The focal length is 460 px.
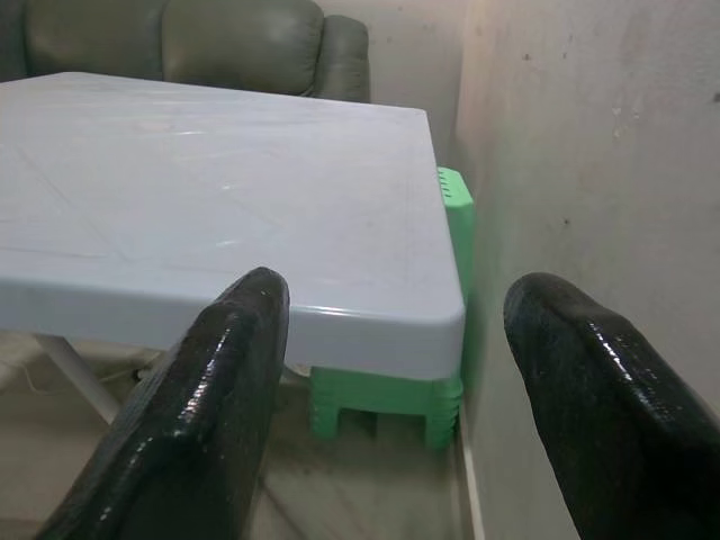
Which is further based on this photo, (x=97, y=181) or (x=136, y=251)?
(x=97, y=181)

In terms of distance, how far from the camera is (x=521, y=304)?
0.096m

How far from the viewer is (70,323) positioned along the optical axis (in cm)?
26.9

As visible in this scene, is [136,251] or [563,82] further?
[563,82]

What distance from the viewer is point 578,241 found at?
21.50 inches

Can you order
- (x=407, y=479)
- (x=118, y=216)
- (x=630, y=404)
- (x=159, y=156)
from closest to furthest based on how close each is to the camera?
1. (x=630, y=404)
2. (x=118, y=216)
3. (x=159, y=156)
4. (x=407, y=479)

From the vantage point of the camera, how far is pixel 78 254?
29.5 cm

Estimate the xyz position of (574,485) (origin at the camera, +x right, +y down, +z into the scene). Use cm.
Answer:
(3.6, 3.7, 7.4)

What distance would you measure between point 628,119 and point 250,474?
1.702 feet

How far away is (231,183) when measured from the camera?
17.20 inches

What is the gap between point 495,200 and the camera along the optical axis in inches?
38.84

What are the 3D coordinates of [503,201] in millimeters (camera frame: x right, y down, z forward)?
(302, -127, 925)

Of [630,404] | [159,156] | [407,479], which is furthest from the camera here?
[407,479]

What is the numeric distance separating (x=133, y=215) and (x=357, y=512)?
0.783 meters

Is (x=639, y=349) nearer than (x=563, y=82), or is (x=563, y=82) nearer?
(x=639, y=349)

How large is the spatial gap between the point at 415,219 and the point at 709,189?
0.727 feet

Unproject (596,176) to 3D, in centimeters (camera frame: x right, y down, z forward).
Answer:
(27.8, -10.1, 51.7)

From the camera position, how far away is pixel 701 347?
328mm

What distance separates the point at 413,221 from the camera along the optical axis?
38.2cm

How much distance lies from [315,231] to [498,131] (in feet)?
2.641

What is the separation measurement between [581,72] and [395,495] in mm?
838

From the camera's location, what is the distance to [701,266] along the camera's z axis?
33.6 cm

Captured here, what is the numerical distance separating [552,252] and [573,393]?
60.0 cm
